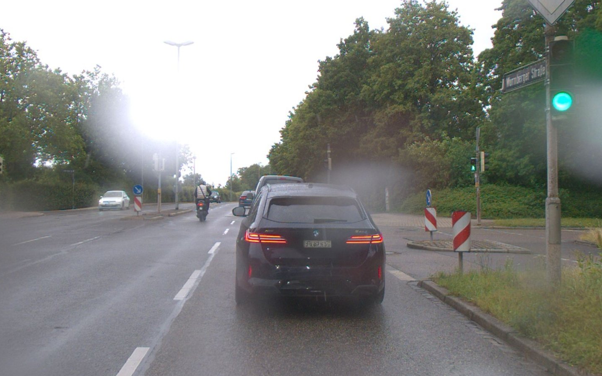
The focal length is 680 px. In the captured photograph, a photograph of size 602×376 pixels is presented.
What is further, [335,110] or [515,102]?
[335,110]

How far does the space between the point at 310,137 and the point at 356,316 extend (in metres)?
51.5

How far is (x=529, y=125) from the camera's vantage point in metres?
35.7

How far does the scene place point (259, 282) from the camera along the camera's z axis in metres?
7.52

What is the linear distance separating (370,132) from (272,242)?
42936mm

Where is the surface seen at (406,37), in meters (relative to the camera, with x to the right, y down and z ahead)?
(7.86, -10.63, 50.34)

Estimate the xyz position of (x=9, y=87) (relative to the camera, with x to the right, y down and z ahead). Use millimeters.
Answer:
(-24487, -8073, 56068)

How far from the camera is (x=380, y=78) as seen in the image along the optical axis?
47.7 m

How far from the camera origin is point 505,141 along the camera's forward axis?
1537 inches

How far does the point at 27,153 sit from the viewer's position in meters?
65.4

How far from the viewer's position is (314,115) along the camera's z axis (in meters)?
59.4

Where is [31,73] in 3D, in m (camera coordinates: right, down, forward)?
(-23.50, -9.55, 58.20)

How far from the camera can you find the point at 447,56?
4796cm

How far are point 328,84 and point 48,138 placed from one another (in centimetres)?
2556

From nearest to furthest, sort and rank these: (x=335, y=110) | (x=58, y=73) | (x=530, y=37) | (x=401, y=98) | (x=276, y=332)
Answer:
(x=276, y=332) < (x=530, y=37) < (x=401, y=98) < (x=335, y=110) < (x=58, y=73)

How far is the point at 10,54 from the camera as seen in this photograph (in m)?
57.6

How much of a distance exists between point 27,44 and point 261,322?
191ft

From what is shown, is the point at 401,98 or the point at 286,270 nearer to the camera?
the point at 286,270

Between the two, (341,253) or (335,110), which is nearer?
(341,253)

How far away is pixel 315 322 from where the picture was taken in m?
7.43

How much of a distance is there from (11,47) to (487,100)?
41527mm

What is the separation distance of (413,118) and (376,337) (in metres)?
40.7

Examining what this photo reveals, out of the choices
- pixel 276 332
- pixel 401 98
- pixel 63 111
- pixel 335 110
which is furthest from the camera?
pixel 63 111
